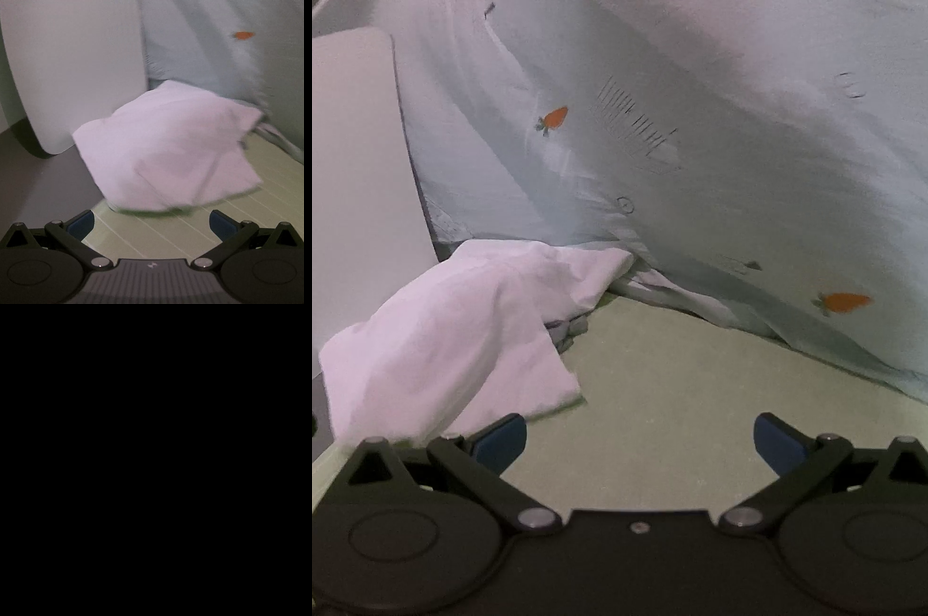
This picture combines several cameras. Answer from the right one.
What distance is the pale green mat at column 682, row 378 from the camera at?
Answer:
It's 0.401 m away.
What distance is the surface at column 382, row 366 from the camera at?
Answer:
It's 0.380 m away.
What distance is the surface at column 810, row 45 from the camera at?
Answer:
It's 0.207 m away.
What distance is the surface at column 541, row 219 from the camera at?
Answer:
It's 0.572 m away.
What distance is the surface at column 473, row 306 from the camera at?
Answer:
It's 0.433 m away.
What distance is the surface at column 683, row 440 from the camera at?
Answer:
It's 0.338 m away.
